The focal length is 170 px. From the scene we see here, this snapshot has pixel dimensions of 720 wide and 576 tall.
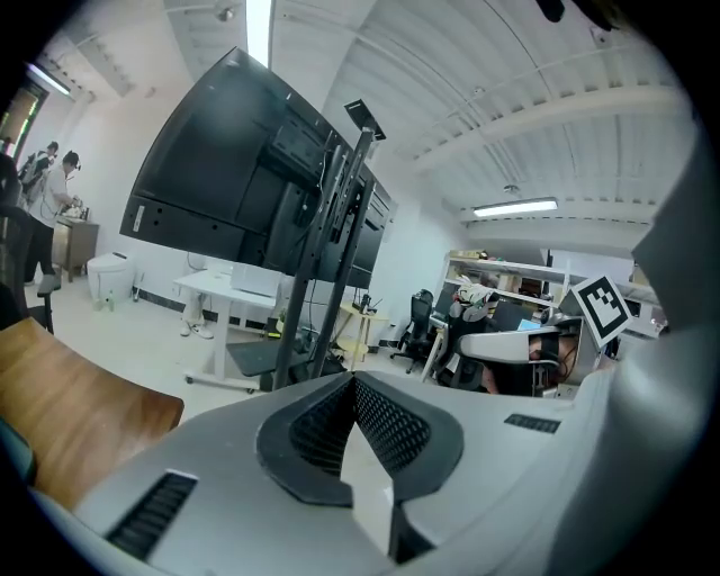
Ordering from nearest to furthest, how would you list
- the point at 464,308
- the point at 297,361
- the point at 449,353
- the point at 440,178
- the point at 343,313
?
the point at 297,361 → the point at 464,308 → the point at 449,353 → the point at 343,313 → the point at 440,178

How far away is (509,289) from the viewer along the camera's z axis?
230.7cm

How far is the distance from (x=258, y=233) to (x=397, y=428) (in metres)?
0.60

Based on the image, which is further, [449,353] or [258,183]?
[449,353]

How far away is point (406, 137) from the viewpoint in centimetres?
182.1

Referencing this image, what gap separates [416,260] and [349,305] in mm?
1576

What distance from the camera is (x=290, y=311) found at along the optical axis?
0.55m

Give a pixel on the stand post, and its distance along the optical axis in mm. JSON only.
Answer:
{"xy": [312, 249], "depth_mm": 540}

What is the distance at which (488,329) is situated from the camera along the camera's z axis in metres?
1.14

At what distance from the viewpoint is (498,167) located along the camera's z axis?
5.355 ft

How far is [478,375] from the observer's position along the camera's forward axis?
1.14m

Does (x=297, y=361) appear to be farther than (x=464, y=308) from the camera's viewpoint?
No

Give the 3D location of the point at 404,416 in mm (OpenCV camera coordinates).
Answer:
(21, 58, 62)

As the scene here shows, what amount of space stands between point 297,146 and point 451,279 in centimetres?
340.1

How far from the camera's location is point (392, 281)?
2566mm

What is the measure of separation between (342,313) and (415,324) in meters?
1.06

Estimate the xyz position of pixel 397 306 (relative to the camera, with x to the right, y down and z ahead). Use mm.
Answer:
(663, 356, 2744)

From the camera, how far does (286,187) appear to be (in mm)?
513
